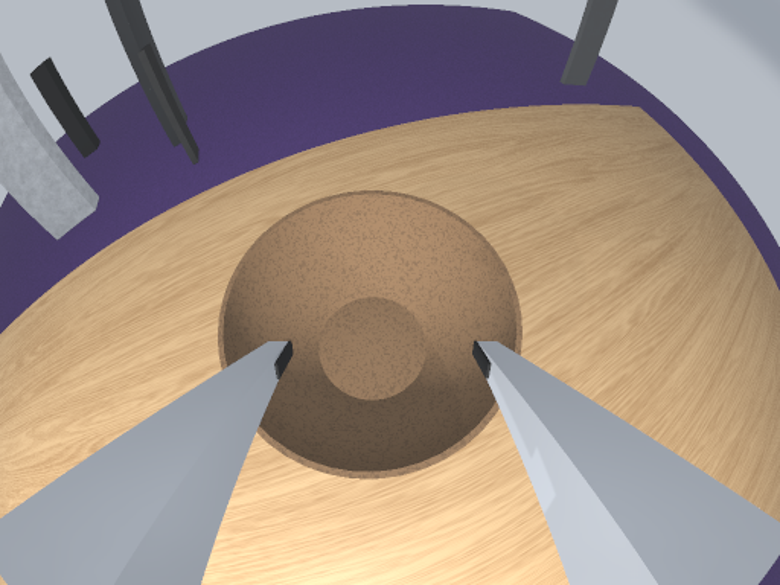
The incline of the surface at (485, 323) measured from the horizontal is 64°.
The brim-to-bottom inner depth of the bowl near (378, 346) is 7.0 centimeters.
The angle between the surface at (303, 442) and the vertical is 17°.
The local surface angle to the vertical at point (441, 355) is 46°.
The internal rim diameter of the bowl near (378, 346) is 16.0 centimeters.
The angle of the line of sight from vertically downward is 26°.
